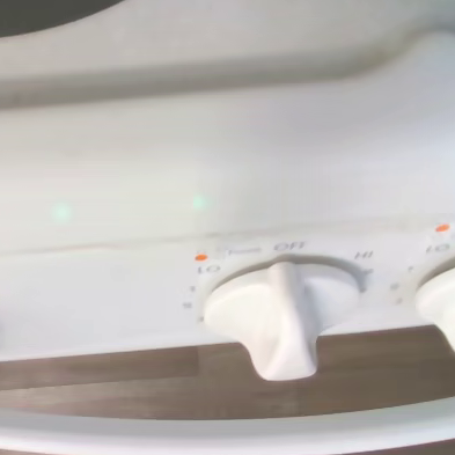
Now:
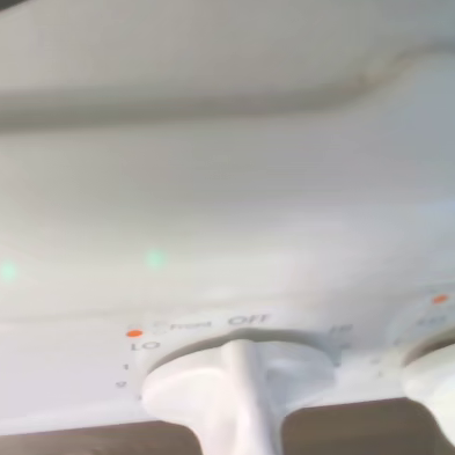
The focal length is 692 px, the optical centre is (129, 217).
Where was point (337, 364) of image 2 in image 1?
[363, 287]
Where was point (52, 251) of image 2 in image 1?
[145, 187]
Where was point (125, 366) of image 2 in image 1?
[192, 288]
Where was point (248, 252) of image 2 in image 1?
[290, 188]
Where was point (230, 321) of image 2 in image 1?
[276, 247]
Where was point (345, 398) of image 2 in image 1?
[371, 324]
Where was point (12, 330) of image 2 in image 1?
[109, 252]
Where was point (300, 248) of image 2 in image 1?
[330, 184]
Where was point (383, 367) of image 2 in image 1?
[401, 292]
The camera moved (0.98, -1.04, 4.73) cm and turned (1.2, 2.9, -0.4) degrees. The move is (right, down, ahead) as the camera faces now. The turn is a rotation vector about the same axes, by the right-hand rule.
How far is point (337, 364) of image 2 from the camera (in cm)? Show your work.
In image 1: (363, 287)
Lens distortion: small
Corrected for the turn = (363, 287) rotated by (-1.2, -2.9, 0.4) degrees = (325, 302)
Shift in y = 302 - 364 = -62 px
Pixels from centre = 302 - 217 = 85 px
Depth = (focal length * move down - pixels from centre * move ahead) / shift = (692 * (-1.04) - 85 * 4.73) / (-62) = (-719.68 - 402.05) / (-62) = -1121.73 / (-62) = 18.1 cm
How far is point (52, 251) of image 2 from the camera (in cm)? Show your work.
In image 1: (145, 187)
Lens distortion: small
Corrected for the turn = (145, 187) rotated by (-1.2, -2.9, 0.4) degrees = (110, 202)
Shift in x = 110 - 52 = 58 px
Pixels from centre = 110 - 129 = -19 px
Depth = (focal length * move right - pixels from centre * move ahead) / shift = (692 * 0.98 - (-19) * 4.73) / 58 = (678.16 - (-89.87)) / 58 = 768.03 / 58 = 13.2 cm
